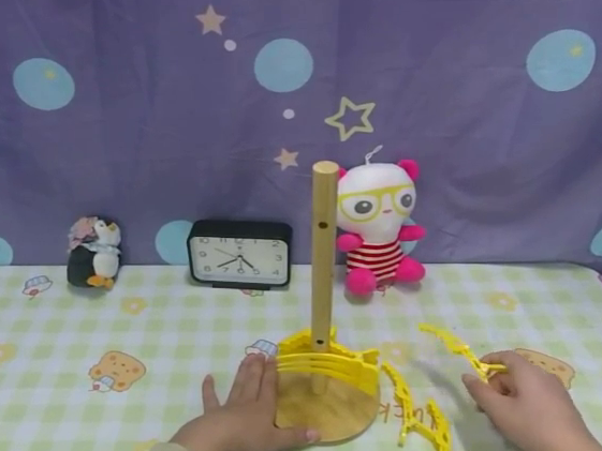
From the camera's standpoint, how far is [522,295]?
2.443ft

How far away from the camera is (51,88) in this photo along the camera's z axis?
24.12 inches

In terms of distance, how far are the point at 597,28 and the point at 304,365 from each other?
1.651ft

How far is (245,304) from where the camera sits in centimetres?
71.3

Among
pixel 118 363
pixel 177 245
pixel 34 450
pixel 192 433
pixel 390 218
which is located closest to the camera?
pixel 192 433

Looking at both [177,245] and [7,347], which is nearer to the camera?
[7,347]

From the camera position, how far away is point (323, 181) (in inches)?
15.30

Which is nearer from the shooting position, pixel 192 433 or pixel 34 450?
pixel 192 433

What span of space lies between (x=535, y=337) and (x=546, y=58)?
1.233 ft

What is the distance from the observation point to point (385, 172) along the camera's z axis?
697 mm

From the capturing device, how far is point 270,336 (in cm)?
67.5

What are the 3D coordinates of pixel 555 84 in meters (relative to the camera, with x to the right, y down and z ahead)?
(0.288, -0.179, 0.618)

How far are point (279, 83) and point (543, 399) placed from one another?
1.540 ft

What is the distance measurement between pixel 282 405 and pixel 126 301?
0.929ft

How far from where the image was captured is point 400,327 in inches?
27.08

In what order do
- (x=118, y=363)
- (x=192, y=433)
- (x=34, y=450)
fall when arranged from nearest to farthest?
1. (x=192, y=433)
2. (x=34, y=450)
3. (x=118, y=363)

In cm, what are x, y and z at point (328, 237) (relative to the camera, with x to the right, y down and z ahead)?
(2.2, 1.1, 43.1)

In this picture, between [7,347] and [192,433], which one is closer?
[192,433]

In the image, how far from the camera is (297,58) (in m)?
0.625

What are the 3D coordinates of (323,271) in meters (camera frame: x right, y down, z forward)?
(0.019, 0.045, 0.454)

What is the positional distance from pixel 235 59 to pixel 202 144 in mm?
135

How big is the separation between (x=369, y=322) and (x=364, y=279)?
0.213ft

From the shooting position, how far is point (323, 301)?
483mm
